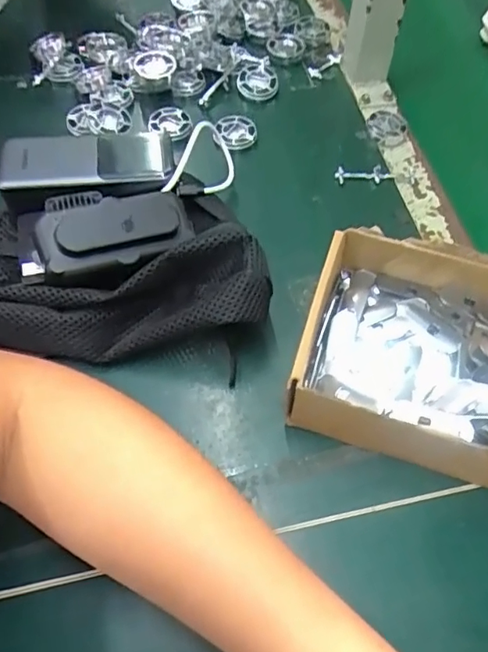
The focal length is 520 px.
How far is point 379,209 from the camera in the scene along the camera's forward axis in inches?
18.50

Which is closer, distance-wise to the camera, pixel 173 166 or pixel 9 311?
pixel 9 311

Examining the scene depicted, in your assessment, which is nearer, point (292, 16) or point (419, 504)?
point (419, 504)

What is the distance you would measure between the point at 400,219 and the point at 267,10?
1.043 ft

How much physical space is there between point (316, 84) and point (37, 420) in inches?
18.33

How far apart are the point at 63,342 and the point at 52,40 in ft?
1.11

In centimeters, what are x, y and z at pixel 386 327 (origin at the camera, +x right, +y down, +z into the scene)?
(10.3, 0.2, 37.6)

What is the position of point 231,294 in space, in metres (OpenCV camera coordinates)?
(-0.008, -0.019, 0.349)

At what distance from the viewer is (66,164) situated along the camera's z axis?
1.486ft

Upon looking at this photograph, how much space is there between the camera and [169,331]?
0.36m

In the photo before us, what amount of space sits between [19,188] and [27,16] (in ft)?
1.09

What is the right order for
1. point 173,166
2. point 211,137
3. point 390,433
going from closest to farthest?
point 390,433, point 173,166, point 211,137

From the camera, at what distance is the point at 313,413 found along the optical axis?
0.33 meters

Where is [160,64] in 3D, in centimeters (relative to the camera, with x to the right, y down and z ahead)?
(-7.9, -24.8, 54.5)

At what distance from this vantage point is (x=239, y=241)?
1.186 ft

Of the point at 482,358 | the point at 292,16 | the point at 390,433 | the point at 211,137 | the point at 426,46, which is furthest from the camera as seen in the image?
the point at 292,16

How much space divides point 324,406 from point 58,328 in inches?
7.43

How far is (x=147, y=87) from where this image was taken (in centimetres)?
53.8

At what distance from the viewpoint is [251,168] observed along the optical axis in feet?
1.66

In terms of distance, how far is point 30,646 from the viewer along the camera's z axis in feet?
0.94

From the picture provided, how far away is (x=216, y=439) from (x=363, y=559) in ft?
0.40

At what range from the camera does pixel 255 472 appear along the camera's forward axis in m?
0.34

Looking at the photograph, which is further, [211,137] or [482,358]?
[211,137]
